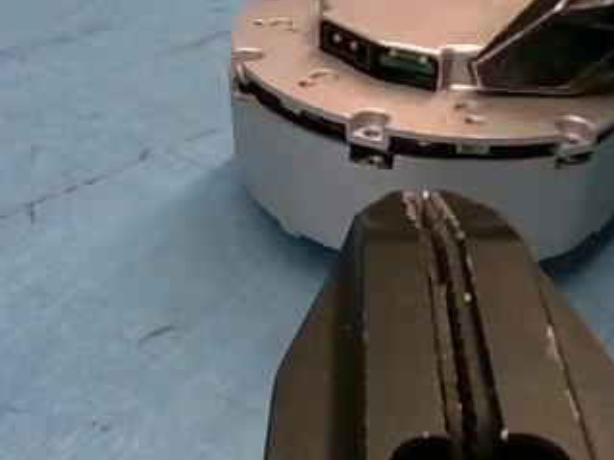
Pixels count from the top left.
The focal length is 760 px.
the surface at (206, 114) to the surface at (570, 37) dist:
0.116 m
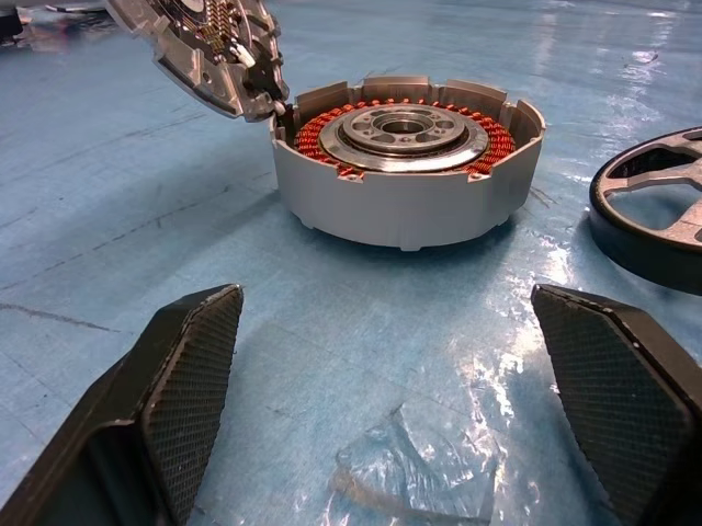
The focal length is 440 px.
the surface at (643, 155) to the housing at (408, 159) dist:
0.092 m
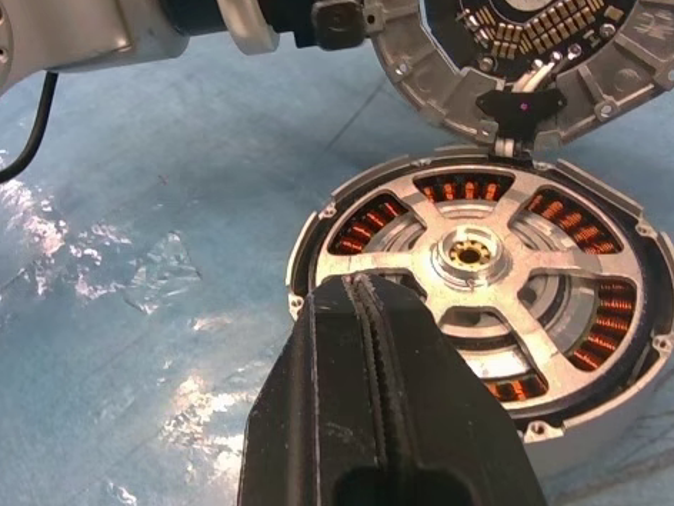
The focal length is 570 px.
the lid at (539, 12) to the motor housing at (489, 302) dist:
0.082 m
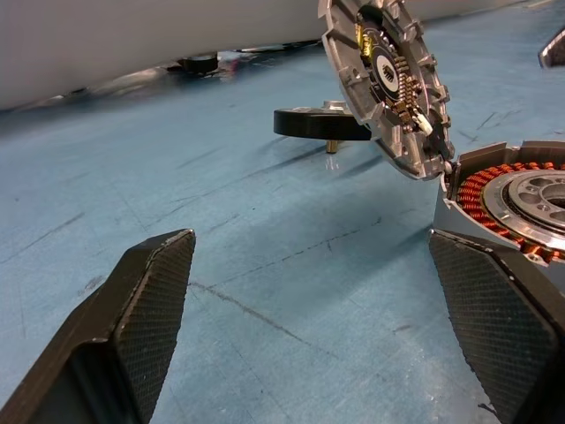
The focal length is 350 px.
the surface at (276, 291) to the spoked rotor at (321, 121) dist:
0.113 m
